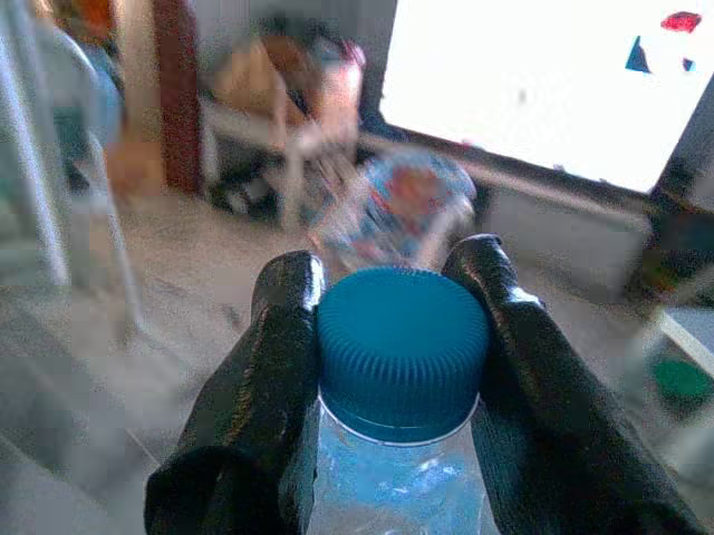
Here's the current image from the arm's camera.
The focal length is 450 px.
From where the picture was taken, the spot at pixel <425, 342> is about 7 centimeters away.
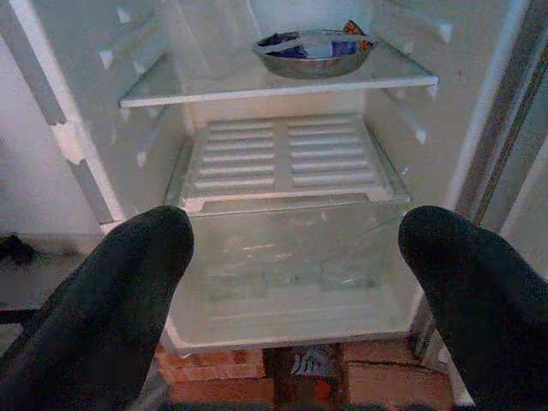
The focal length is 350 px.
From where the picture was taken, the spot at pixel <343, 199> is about 50 centimeters away.
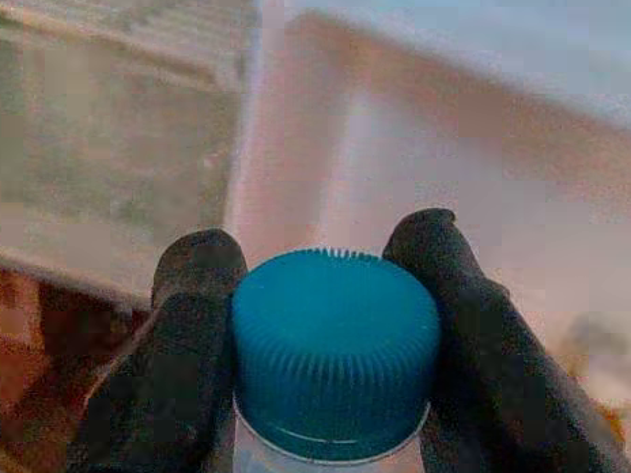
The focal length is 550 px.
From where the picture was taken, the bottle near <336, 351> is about 7 centimeters away.
